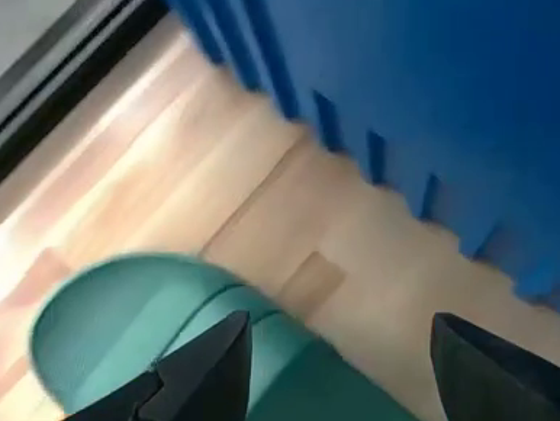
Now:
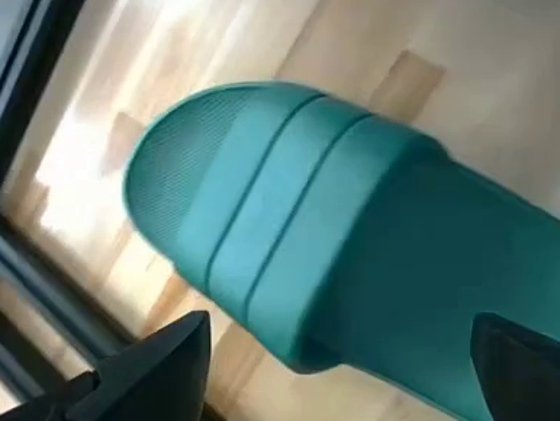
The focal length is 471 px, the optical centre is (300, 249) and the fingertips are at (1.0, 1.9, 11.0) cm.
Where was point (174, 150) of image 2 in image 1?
[96, 301]
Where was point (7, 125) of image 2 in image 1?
out of view
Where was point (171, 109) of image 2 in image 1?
[105, 262]
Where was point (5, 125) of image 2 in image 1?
out of view
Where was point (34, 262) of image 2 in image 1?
out of view
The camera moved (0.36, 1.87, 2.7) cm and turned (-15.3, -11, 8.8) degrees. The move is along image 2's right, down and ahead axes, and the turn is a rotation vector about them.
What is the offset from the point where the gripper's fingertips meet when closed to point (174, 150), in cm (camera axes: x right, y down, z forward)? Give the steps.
Same point in image 1: (96, 301)
Lens distortion: small
With the camera's turn undone = (96, 301) rotated by (15.3, 11, -8.8) degrees = (197, 197)
Disparity in y = 197 − 150 = 47 px
Pixels from centre = 197 − 249 = -52 px
Depth = (focal length × move down − pixels from centre × move ahead) ÷ disparity = (471 × 1.87 − (-52) × 2.7) ÷ 47 = (880.77 − (-140.4)) ÷ 47 = 1021.17 ÷ 47 = 21.7 cm
Right of the camera = (x − centre x) × depth ÷ focal length = (174 − 300) × 21.7 ÷ 471 = -5.8 cm
Down from the camera = (y − centre y) × depth ÷ focal length = (150 − 249) × 21.7 ÷ 471 = -4.6 cm
From the fingertips = (right, down, depth) − fingertips = (-5.8, -4.6, 21.7) − (1.0, 1.9, 11.0) = (-6.8, -6.5, 10.7) cm
Between the fingers? no
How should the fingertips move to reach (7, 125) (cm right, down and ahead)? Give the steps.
Same point in image 1: out of view, so can't triangulate
Estimated depth ≈ 27.9 cm
Right of the camera ≈ -17.5 cm
Down from the camera ≈ -7.4 cm
From the fingertips = (right, down, depth) − fingertips = (-17.5, -7.4, 27.9) − (1.0, 1.9, 11.0) = (-18.5, -9.3, 16.9) cm
Between the fingers? no
